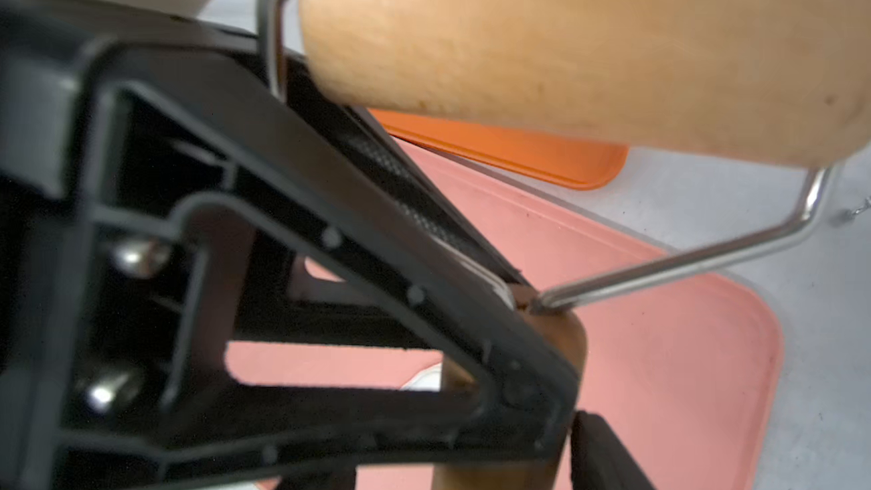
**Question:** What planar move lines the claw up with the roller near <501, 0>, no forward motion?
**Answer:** right: 0.4 centimeters and up: 8.2 centimeters

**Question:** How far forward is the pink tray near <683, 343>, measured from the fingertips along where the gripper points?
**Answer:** 17.4 centimeters

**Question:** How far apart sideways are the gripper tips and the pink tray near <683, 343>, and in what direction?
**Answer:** right: 15.3 centimeters

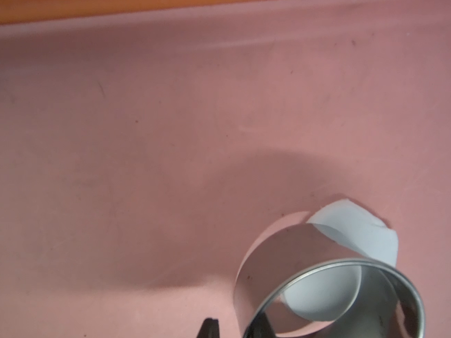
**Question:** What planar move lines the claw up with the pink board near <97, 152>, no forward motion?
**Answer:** left: 4.7 centimeters and up: 6.0 centimeters

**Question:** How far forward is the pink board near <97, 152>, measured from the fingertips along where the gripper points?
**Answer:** 2.5 centimeters

